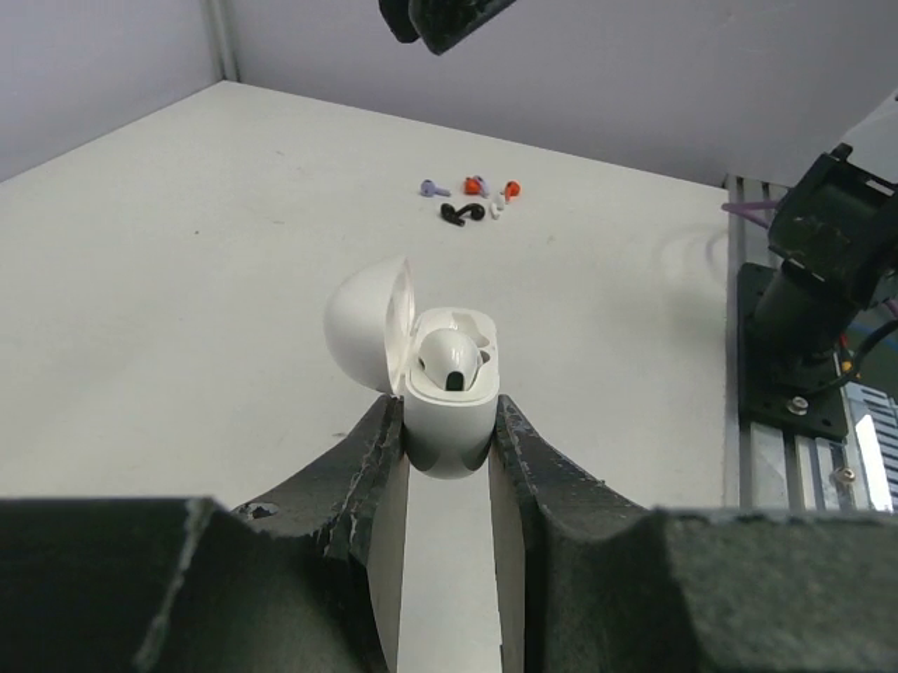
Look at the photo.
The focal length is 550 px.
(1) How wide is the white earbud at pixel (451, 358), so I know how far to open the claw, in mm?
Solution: 14 mm
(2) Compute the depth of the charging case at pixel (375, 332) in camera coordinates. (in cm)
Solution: 11.5 cm
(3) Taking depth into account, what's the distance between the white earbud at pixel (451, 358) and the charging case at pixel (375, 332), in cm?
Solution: 1.7 cm
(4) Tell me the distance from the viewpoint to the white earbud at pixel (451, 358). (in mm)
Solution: 116 mm
